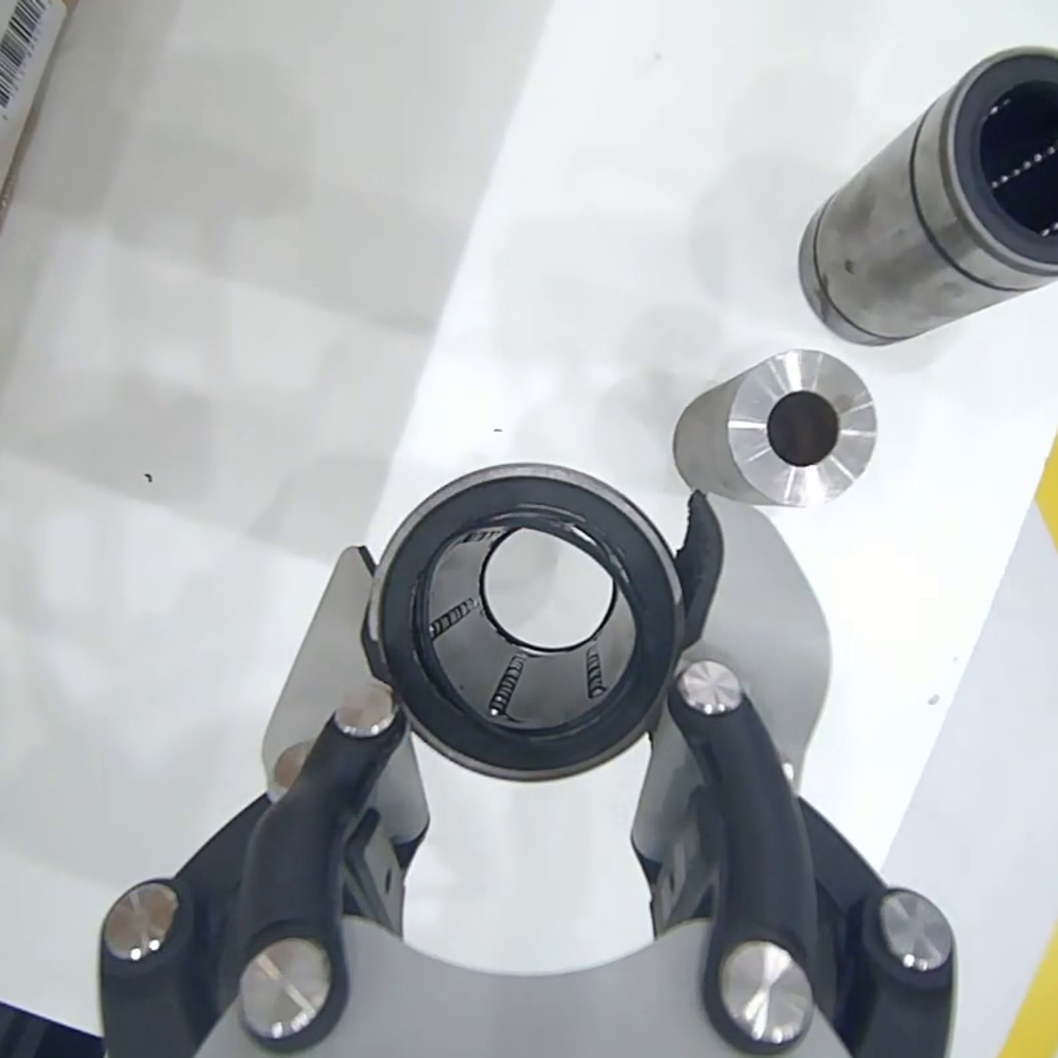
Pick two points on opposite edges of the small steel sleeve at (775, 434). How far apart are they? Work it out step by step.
Physical span ≈ 3.6 cm
Edge pixels: (743, 370), (811, 505)
Span in pixels = √((811 - 743)² + (505 - 370)²) = 151 px
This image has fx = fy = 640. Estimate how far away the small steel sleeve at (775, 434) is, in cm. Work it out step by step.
Depth = focal length · physical span / span in pixels = 640 · 3.6 / 151 = 15.3 cm
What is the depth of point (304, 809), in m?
0.077
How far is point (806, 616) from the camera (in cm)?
9.5
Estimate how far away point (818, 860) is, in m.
0.078
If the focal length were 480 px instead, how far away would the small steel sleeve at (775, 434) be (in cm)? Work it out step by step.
Depth = focal length · physical span / span in pixels = 480 · 3.6 / 151 = 11.4 cm
